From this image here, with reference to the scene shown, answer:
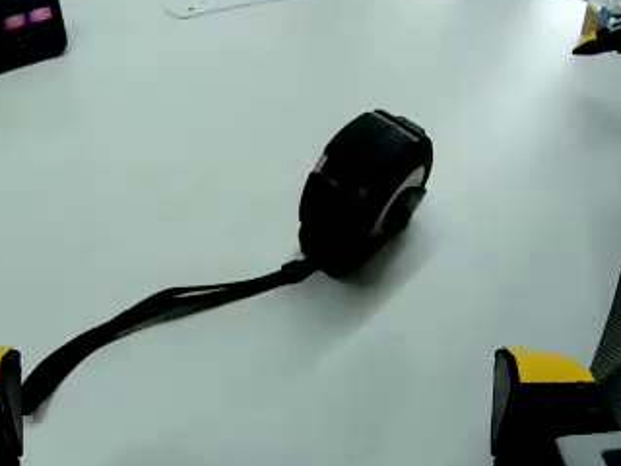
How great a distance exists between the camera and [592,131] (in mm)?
452

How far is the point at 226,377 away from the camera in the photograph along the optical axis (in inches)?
7.85

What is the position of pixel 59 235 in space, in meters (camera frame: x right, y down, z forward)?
(-0.164, 0.007, 0.235)

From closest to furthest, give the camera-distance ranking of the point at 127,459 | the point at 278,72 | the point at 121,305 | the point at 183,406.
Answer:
the point at 127,459, the point at 183,406, the point at 121,305, the point at 278,72

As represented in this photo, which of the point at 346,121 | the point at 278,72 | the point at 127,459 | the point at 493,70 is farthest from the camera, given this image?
the point at 493,70

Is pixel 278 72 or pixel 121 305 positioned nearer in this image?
pixel 121 305

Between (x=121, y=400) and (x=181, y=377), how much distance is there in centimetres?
3.4

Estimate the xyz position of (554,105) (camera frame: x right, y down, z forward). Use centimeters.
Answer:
(34.4, -15.9, 47.8)

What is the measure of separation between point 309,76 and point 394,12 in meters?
0.332

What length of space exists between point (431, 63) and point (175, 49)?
1.080 ft

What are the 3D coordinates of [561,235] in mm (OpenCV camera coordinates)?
(217, 11, 307)

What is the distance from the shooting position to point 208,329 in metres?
0.216

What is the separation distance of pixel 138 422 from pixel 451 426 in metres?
0.161

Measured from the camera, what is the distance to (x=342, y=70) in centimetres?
43.6

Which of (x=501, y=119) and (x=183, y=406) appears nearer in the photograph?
(x=183, y=406)

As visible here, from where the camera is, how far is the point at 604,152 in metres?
0.420

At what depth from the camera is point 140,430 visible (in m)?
0.172

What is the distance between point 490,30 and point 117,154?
2.294 feet

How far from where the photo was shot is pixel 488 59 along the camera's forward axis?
0.547 m

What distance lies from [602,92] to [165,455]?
2.599 ft

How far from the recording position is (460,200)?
31.8cm

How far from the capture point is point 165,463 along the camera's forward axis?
0.543 ft

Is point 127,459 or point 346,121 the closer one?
point 127,459
